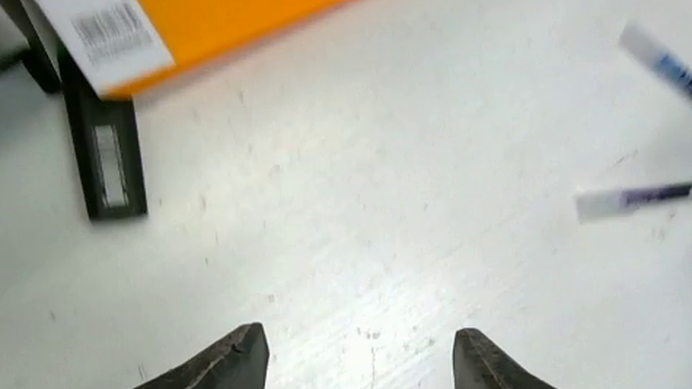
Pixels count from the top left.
Laterally, the blue-capped marker at (637, 42) lies away from the gripper tips by 162 mm right.
